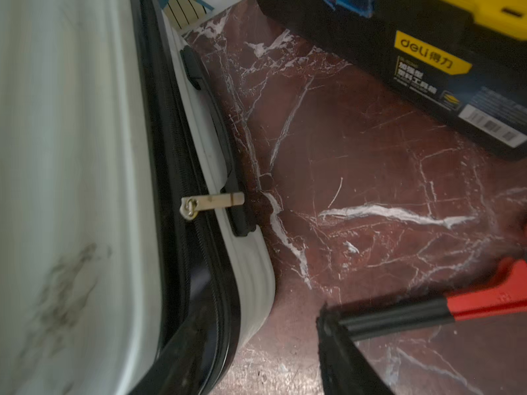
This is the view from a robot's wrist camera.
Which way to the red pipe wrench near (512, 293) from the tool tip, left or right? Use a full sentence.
To line up with the red pipe wrench near (512, 293), the gripper must shift right.
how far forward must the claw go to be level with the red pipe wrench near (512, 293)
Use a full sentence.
Along the tool axis, the red pipe wrench near (512, 293) sits beyond the tool tip by 2.2 in.
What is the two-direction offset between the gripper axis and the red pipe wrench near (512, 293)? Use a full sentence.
To center the red pipe wrench near (512, 293) on the tool axis, the gripper moves 7.4 in to the right and 1.9 in down.
